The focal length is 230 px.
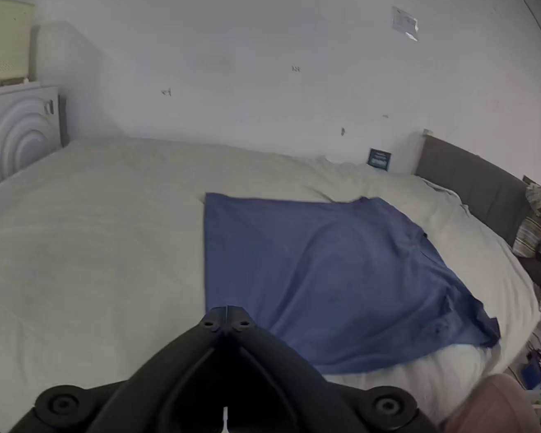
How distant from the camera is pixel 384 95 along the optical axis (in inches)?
47.20

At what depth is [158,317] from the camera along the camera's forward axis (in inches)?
11.02

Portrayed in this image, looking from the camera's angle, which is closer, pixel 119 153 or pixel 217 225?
pixel 217 225

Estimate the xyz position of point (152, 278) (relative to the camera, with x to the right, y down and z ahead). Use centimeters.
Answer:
(-18.3, 10.2, 33.3)

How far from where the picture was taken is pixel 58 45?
678 mm

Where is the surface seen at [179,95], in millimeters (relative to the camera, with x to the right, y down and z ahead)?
(-443, -620, 1020)

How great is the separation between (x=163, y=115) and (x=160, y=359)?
1.254 meters

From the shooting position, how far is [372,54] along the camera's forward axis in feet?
3.493

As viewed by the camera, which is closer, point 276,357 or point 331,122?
point 276,357

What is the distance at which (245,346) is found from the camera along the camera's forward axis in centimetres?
7.8

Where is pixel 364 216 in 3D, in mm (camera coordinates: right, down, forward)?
(289, 1, 692)

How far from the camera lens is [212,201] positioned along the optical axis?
0.574 metres

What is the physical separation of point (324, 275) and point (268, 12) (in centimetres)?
120.8

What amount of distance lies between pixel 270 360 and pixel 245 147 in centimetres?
123.3

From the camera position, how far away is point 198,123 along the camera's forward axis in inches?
43.84

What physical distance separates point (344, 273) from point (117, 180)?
63.5 centimetres

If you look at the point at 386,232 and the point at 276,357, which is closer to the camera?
the point at 276,357

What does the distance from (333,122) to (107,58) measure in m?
1.288

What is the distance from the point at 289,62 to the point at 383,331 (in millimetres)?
1194

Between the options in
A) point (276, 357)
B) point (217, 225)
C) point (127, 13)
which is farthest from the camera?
point (127, 13)

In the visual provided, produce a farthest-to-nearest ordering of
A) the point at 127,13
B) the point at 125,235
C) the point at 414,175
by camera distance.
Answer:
1. the point at 414,175
2. the point at 127,13
3. the point at 125,235

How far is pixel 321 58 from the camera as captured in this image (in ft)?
3.437

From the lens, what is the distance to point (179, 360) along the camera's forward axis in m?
0.065
